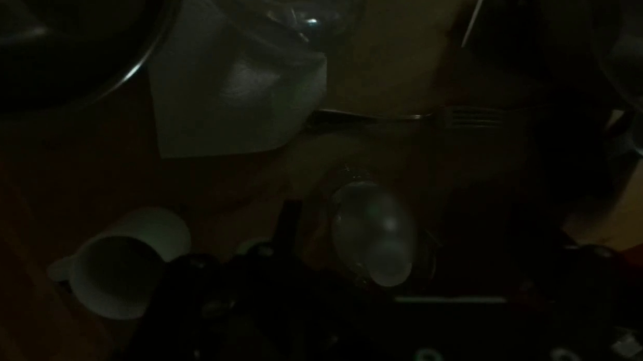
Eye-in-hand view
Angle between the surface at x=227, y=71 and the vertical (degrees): 85
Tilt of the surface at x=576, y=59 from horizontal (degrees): 83
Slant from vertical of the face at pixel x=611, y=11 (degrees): 84
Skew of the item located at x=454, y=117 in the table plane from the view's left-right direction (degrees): 0
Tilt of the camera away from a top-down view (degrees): 16
